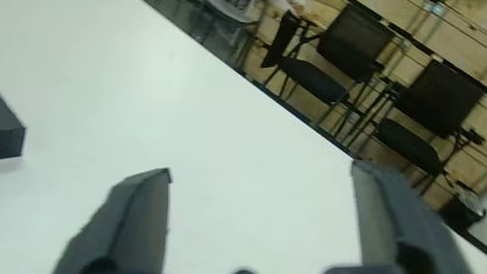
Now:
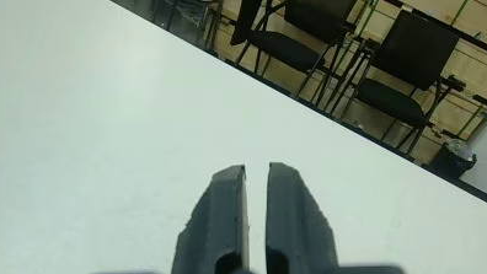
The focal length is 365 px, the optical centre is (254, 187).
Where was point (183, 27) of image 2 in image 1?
[217, 43]
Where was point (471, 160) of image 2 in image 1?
[481, 214]
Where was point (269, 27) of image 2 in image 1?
[300, 56]
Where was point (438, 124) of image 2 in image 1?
[452, 174]
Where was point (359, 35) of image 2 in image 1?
[387, 76]
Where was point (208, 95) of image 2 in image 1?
[242, 121]
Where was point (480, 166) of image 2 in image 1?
out of view
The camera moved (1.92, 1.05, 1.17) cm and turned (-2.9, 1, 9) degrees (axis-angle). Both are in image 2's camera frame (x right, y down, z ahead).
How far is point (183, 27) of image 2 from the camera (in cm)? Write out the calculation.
In image 1: (217, 43)
Lens distortion: small
With the camera's turn undone = (217, 43) rotated by (2.9, -1, -9) degrees = (186, 29)
Shift in x = 186 - 183 = 3 px, too small to triangulate
Depth by eye: about 265.4 cm
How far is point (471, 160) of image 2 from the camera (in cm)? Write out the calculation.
In image 1: (481, 214)
Lens distortion: small
With the camera's turn undone = (481, 214) rotated by (2.9, -1, -9) degrees = (472, 160)
Shift in x = 472 - 471 = 1 px, too small to triangulate
Depth by eye: about 220.8 cm
